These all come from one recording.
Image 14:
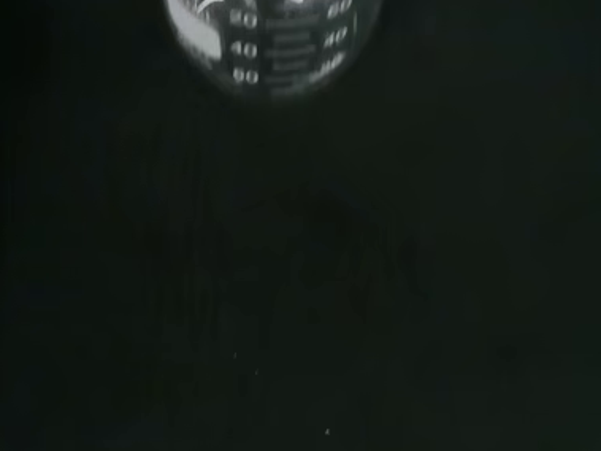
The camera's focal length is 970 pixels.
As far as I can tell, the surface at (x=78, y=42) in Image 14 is 23 cm from the camera.
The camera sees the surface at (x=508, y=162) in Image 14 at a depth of 22 cm.
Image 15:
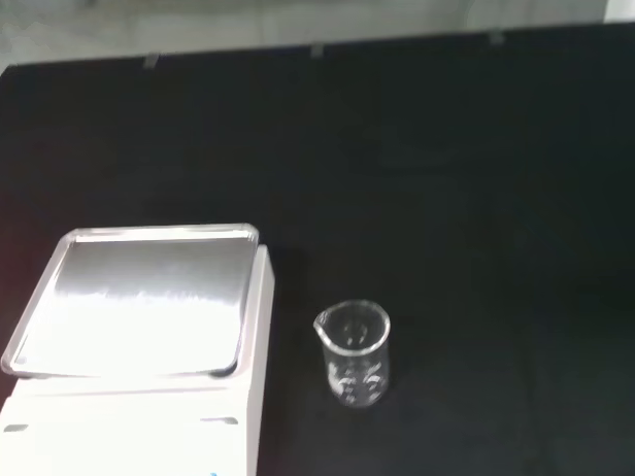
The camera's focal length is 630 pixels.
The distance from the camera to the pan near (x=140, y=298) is 53 cm.
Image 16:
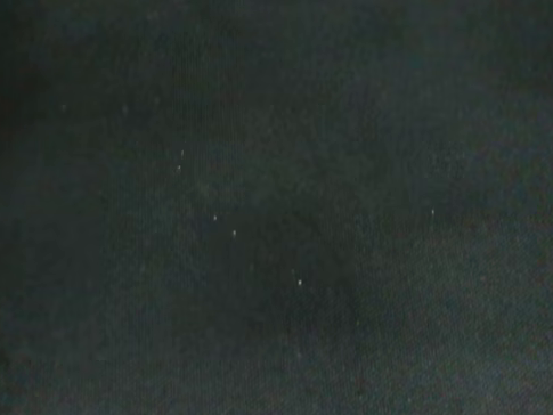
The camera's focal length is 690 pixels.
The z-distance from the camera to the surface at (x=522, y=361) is 16 cm.
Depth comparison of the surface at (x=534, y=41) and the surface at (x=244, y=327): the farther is the surface at (x=534, y=41).
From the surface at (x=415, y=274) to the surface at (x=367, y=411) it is 3 cm.
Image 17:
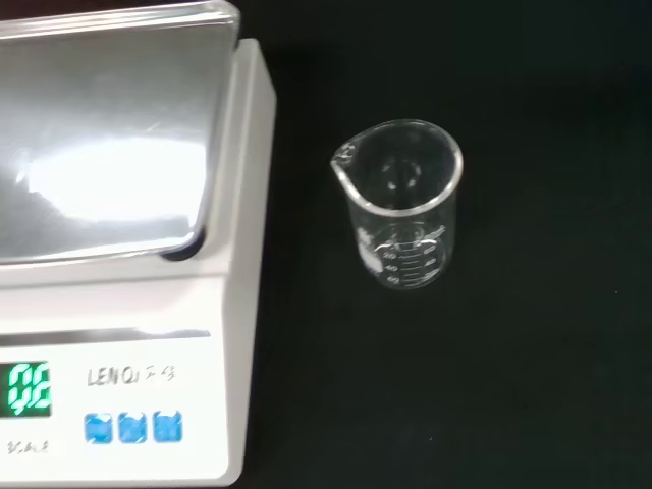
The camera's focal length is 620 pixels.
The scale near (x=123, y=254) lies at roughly 28 cm from the camera.
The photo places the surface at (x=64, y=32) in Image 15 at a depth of 108 cm.
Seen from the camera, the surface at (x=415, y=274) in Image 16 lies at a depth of 16 cm.
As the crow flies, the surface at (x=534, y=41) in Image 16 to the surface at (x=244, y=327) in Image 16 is 11 cm.
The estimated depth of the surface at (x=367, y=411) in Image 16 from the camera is 15 cm.
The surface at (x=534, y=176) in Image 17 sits 35 cm from the camera.
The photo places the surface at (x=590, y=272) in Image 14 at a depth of 22 cm.
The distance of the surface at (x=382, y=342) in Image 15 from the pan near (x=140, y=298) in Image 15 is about 21 cm.
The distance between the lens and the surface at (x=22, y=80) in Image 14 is 22 cm.
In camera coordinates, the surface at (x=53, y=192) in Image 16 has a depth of 16 cm.
